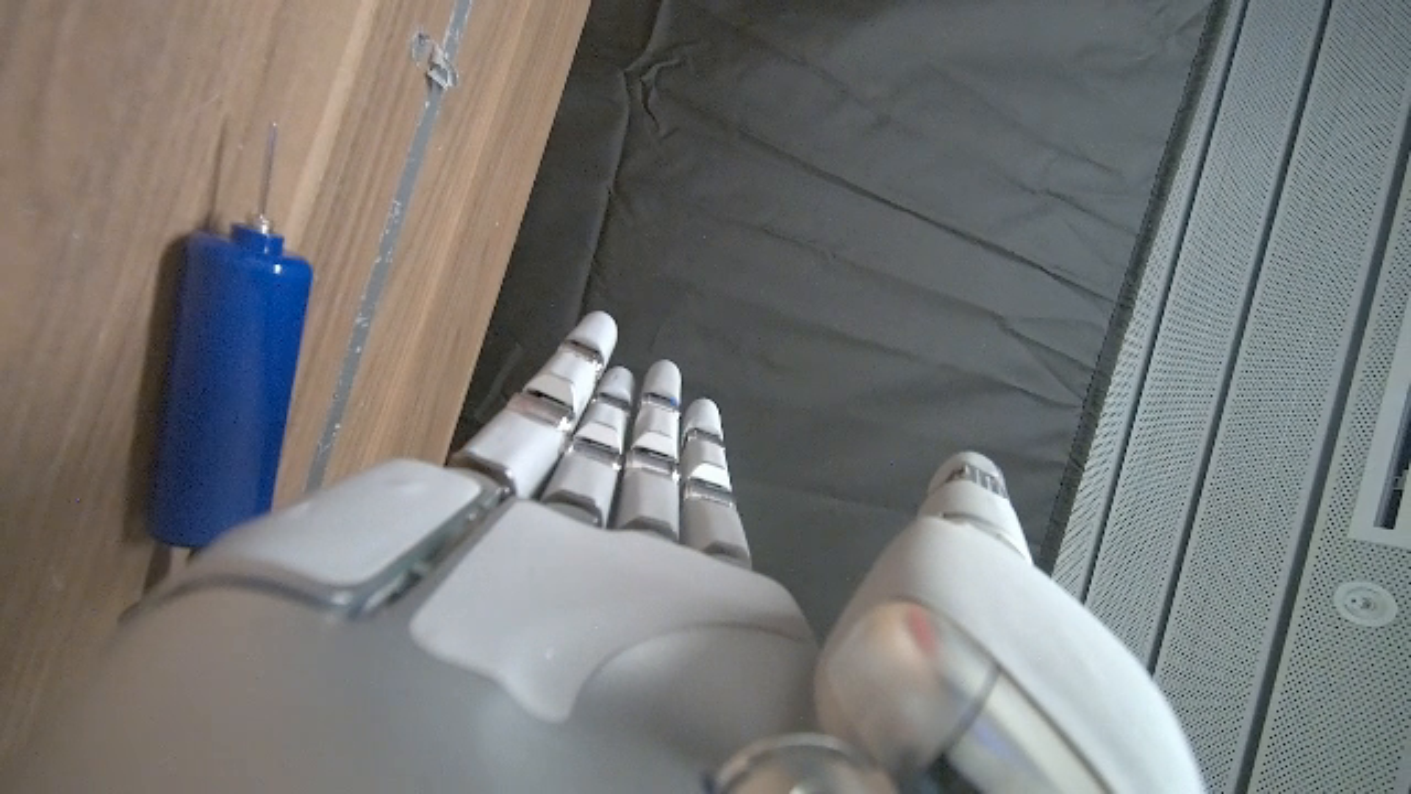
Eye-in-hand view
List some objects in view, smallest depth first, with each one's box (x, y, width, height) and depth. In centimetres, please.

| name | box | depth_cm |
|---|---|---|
| blue plastic bottle | [150, 223, 163, 324] | 16.9 |
| black fabric sheet | [459, 0, 749, 631] | 65.4 |
| perforated metal panel | [1087, 0, 238, 659] | 121.1 |

